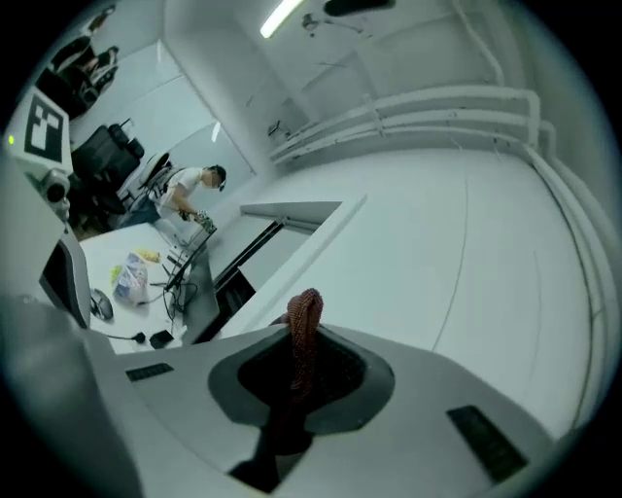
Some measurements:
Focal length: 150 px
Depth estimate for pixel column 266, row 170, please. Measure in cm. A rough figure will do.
245 centimeters or so.
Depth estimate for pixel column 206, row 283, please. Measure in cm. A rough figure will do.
67 centimeters or so.
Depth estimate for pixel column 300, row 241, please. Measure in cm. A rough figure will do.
105 centimeters or so.
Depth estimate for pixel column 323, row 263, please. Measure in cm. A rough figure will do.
55 centimeters or so.
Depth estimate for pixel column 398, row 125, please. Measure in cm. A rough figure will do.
94 centimeters or so.
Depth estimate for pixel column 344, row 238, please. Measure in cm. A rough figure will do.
59 centimeters or so.
